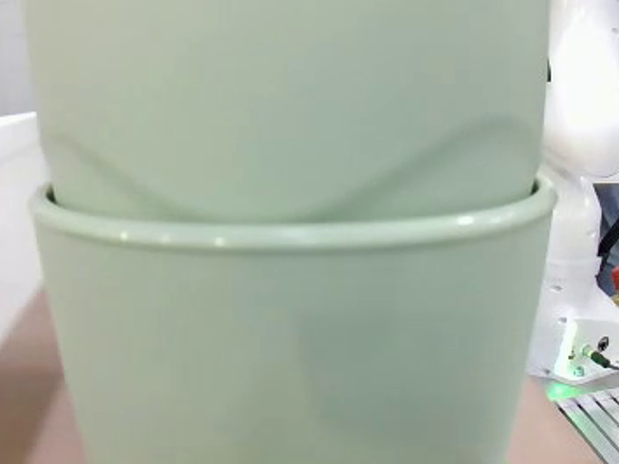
Operator: Are the camera and point (604, 449) separated by more than 1000 mm?
Options: No | Yes
Robot: No
Operator: Estimate the distance that separates point (194, 168) and point (285, 290). Answer in mm.
Robot: 16 mm.
Operator: What's the straight distance from point (6, 96) over to point (431, 286)?
Options: 922 mm | 3664 mm | 1838 mm
Robot: 3664 mm
Operator: From where this photo was taken, how far away is point (6, 96)?
Options: 3217 mm | 1846 mm
Robot: 3217 mm
Operator: Depth of point (56, 88) from the viewer?
Options: 69 mm | 141 mm
Robot: 69 mm
Operator: What's the straight distance from point (337, 278) over to point (56, 88)?
Options: 16 mm | 39 mm | 62 mm | 25 mm
Robot: 39 mm
